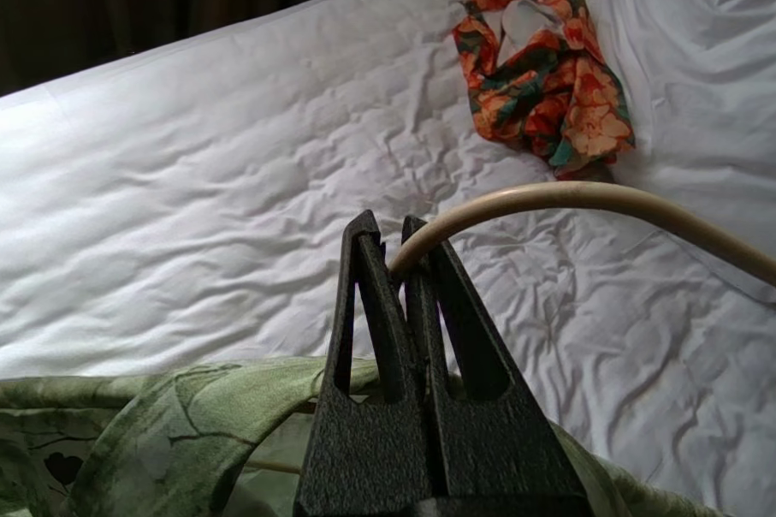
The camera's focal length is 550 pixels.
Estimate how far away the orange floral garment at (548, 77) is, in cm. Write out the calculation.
True span: about 21.9 cm
Edges: (469, 97), (605, 64)
Span in the image = sqrt((605 - 469)^2 + (97 - 64)^2) = 140 px
Distance = focal length * true span / span in the image = 550 * 21.9 / 140 = 86.0 cm
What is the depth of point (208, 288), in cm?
64.6
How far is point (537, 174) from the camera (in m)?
0.879
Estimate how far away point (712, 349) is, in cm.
74.8
